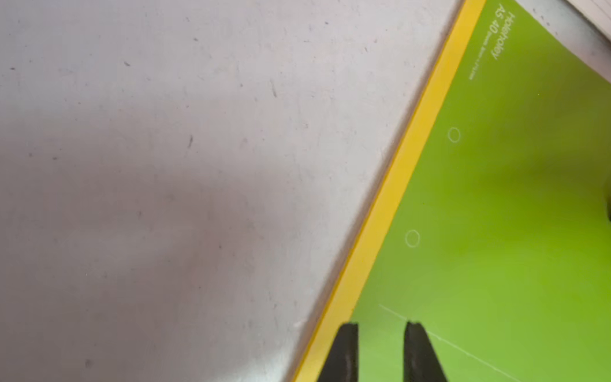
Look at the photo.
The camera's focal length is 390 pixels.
Give me the depth of the surface at (491,37).
17.3 centimetres.

Estimate the distance between the camera and the surface at (304,154).
15.3 centimetres.

Next: the surface at (355,358) or the surface at (285,314), which is closer to the camera?
The surface at (355,358).

What's the camera's distance to the surface at (346,63)?
15.7 centimetres.

is the camera less than 8 centimetres away from the surface at (524,167)
No.

please estimate depth for the surface at (528,151)
17.7 centimetres.

